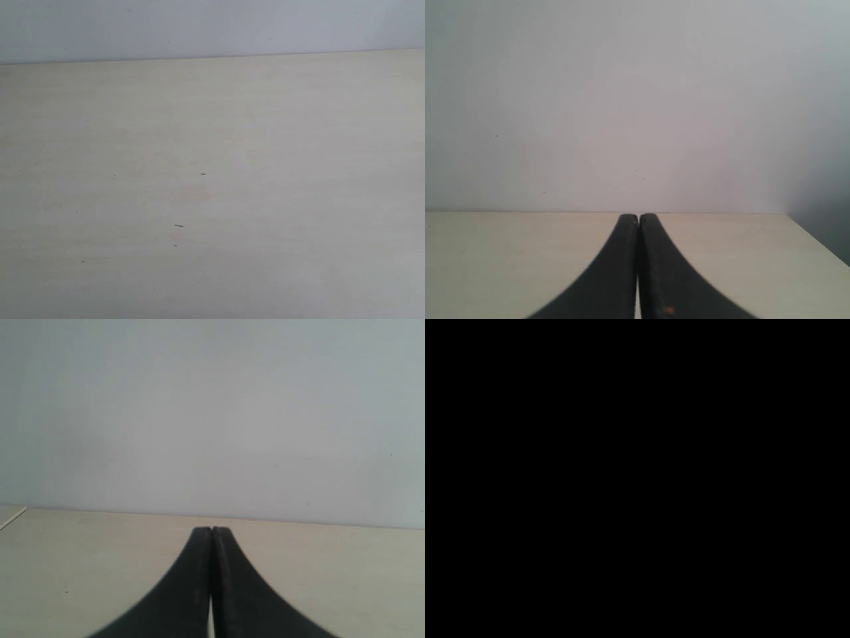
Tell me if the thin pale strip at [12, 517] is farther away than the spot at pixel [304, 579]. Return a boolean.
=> true
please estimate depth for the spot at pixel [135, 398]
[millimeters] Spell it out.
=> six hundred eighteen millimetres
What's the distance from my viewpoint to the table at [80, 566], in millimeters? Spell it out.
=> five hundred twenty-four millimetres
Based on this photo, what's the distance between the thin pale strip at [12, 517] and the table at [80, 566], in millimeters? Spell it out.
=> two hundred forty-eight millimetres
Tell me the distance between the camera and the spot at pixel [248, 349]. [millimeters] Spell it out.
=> five hundred seventy-eight millimetres
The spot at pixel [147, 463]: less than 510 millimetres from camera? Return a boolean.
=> false
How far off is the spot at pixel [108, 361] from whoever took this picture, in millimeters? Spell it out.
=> five hundred ninety-two millimetres
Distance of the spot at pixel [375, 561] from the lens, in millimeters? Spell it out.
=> five hundred seventy-eight millimetres
